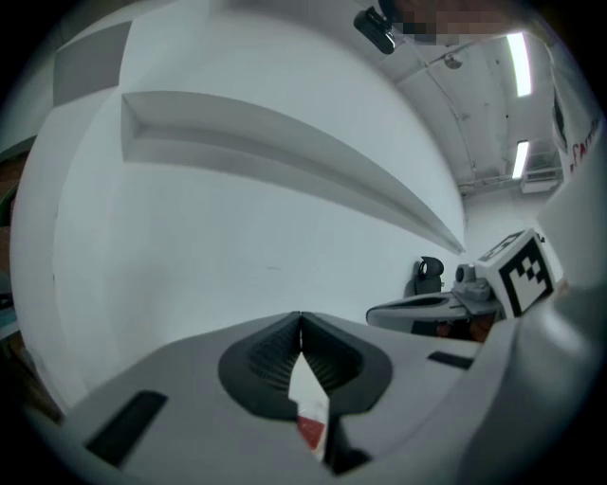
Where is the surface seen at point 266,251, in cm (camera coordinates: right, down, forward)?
(-11.9, 3.1, 46.0)

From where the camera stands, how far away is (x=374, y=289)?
0.70 meters

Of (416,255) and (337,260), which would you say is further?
(416,255)

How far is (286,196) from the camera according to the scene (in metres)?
0.50

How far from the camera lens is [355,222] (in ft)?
2.14

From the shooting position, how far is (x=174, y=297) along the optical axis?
1.057ft

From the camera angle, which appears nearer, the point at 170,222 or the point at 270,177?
the point at 170,222

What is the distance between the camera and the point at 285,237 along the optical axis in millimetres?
491

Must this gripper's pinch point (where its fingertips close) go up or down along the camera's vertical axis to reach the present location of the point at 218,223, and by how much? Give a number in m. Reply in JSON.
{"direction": "up", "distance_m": 0.111}

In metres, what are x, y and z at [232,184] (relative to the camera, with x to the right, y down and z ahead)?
(-0.227, -0.187, 0.417)

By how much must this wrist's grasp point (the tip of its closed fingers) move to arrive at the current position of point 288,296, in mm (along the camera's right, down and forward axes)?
(-59, 141, 375)

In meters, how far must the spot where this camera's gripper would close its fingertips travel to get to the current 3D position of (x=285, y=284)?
0.39

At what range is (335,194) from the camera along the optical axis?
1.987 ft

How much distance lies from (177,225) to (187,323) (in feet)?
0.97

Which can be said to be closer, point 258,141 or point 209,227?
point 209,227

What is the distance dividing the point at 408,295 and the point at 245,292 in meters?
1.12

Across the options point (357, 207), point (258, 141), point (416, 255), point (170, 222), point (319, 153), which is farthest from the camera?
point (416, 255)

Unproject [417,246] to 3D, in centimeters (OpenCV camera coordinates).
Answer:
(95.3, 4.0, 100.6)

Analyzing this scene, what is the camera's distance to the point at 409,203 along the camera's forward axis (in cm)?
81.3

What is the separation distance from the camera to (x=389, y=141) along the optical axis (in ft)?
1.93

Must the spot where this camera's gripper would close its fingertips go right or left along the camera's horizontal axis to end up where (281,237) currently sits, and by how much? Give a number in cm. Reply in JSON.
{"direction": "left", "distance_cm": 8.3}

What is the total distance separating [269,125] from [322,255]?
0.50 m

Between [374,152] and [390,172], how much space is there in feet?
0.42

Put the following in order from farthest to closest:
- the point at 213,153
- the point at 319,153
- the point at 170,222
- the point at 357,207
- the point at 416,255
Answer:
1. the point at 416,255
2. the point at 357,207
3. the point at 319,153
4. the point at 213,153
5. the point at 170,222

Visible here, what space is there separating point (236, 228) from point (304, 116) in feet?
1.36

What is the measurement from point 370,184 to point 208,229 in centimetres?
75.3

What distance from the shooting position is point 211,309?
1.214ft
